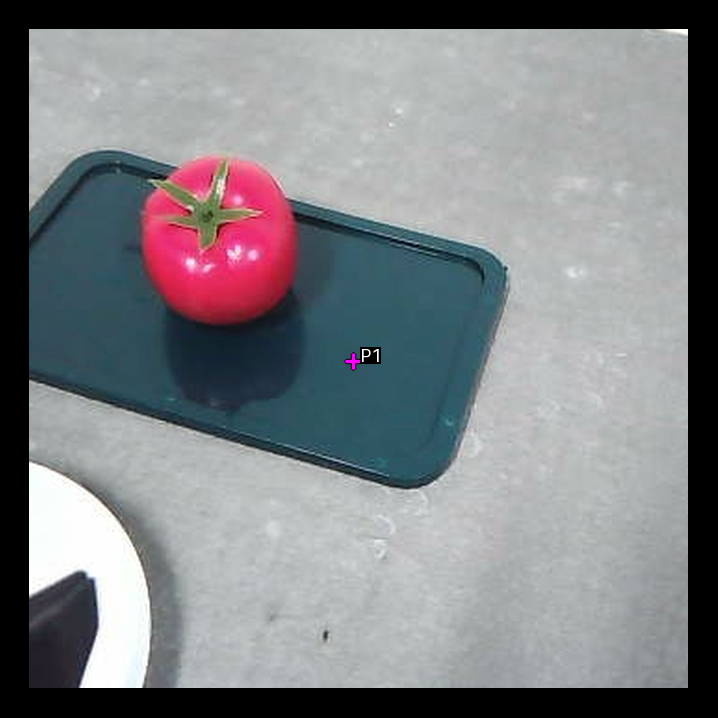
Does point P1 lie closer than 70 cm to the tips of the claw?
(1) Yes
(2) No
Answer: (1) Yes
